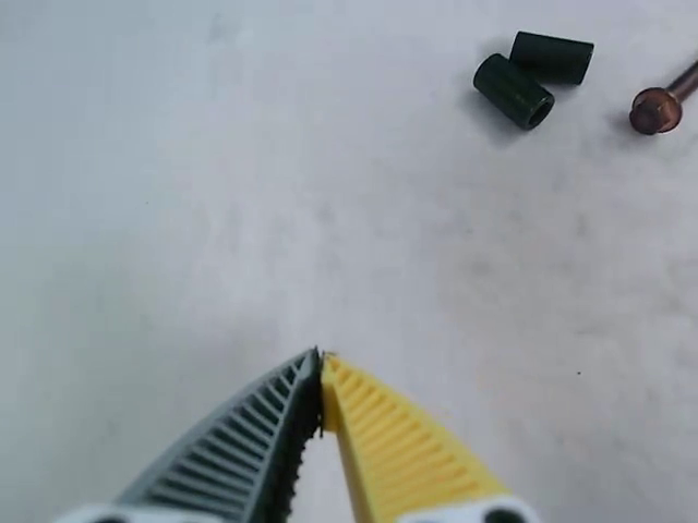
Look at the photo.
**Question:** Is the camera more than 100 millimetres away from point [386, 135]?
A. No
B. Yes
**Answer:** B.

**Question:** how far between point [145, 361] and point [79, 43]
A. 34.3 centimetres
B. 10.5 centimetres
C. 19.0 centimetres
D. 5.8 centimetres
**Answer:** C.

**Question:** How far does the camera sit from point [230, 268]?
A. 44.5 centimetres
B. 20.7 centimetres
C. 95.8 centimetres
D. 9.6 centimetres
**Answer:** B.

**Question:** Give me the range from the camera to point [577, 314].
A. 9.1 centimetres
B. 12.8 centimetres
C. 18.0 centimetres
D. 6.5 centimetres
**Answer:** C.

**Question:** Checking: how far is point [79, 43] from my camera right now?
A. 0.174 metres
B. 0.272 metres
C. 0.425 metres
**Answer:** B.

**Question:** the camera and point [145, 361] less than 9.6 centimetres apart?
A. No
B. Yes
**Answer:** A.

